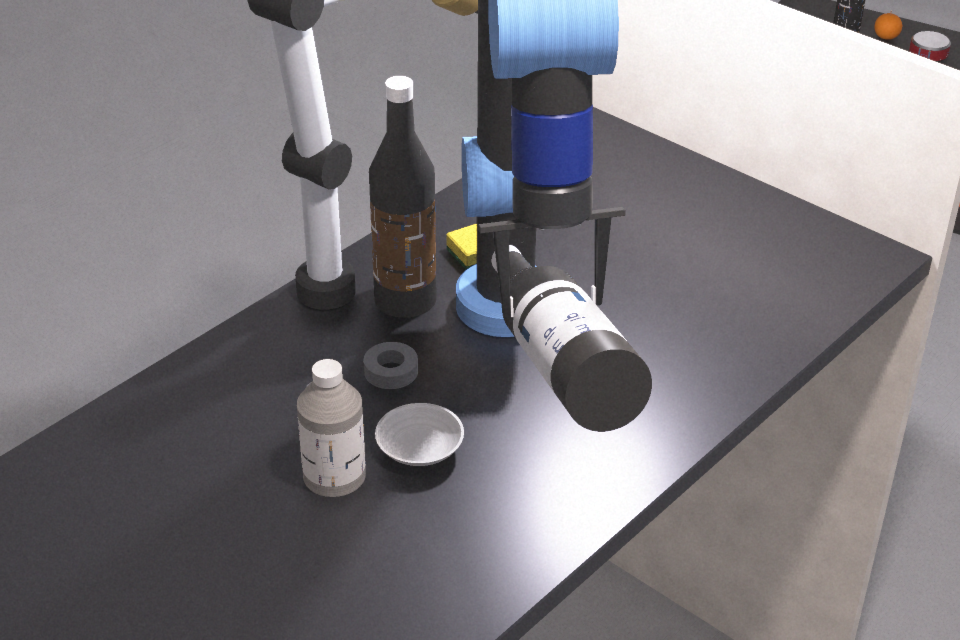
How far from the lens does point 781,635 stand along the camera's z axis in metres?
2.538

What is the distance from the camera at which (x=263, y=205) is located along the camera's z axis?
3642 millimetres

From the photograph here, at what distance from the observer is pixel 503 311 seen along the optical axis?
1.394 metres

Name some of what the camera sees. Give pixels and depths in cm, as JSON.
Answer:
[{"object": "bottle", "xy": [402, 212], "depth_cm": 177.5}]

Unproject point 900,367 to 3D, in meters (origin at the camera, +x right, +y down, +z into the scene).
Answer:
(0.569, 0.064, 2.098)

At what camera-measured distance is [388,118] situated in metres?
1.732

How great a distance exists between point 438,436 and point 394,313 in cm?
22.4

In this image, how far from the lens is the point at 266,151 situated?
150.67 inches

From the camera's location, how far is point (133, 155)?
3808 mm

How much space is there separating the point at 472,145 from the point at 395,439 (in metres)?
0.338

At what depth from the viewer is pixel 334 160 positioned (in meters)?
1.761

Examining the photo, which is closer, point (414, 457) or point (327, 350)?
point (414, 457)

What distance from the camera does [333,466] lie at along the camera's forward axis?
5.262ft

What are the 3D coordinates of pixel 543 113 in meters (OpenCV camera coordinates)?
(0.053, -0.173, 1.298)

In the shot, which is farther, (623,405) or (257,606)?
(257,606)

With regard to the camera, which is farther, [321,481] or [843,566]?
[843,566]

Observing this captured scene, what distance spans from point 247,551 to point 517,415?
1.137ft

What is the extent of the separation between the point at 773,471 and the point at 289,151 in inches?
38.96
